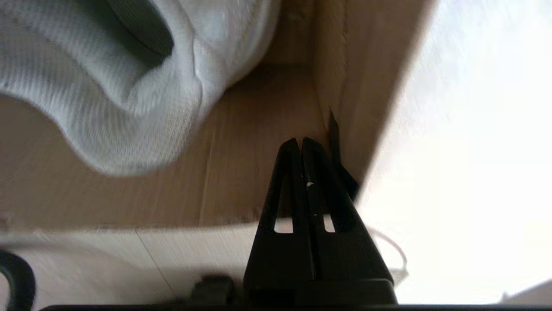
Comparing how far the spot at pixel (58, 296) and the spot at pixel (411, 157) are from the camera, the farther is the spot at pixel (58, 296).
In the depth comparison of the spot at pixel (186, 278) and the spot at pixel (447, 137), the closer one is the spot at pixel (447, 137).
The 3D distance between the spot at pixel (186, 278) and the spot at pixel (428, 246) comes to 37.3 centimetres.
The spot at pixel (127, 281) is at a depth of 44.6 centimetres.
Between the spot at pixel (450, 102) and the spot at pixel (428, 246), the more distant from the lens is the spot at pixel (428, 246).
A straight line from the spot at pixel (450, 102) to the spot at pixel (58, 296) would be 63.1 centimetres long.
